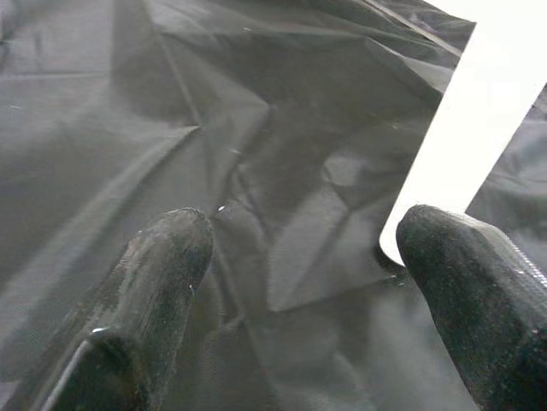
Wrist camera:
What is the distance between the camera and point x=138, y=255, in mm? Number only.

71

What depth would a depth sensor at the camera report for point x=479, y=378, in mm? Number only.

65

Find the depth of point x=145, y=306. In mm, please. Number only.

62

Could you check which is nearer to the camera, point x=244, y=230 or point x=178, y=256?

point x=178, y=256

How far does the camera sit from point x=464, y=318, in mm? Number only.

70

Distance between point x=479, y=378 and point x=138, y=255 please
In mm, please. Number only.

70

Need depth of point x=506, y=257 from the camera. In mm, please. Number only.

67

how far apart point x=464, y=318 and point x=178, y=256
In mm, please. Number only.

61

